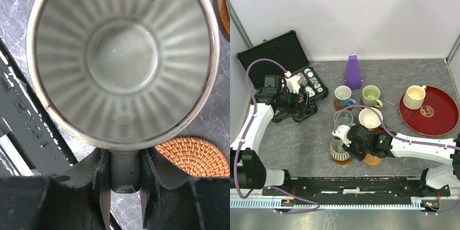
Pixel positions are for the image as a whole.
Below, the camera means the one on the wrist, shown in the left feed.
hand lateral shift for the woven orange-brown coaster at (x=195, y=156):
7.3 cm right
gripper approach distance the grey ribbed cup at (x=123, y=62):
3.1 cm
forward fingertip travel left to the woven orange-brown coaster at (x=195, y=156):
2.4 cm
